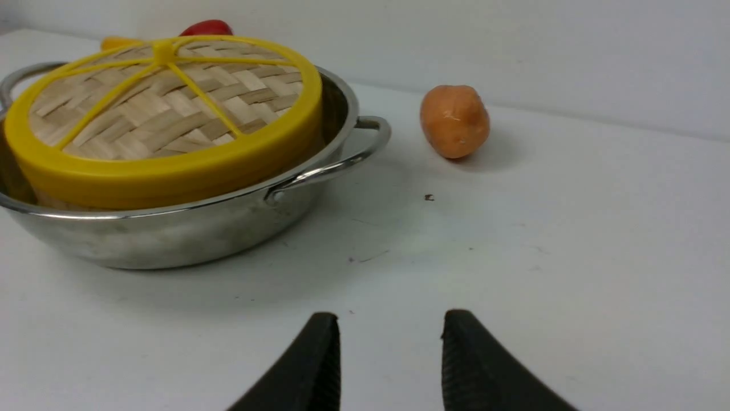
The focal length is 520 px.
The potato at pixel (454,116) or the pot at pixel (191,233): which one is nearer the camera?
The pot.
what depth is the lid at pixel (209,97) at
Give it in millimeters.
331 mm.
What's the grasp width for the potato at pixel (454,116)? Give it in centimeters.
5.2 cm.
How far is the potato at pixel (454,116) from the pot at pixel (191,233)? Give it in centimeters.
22.4 cm.
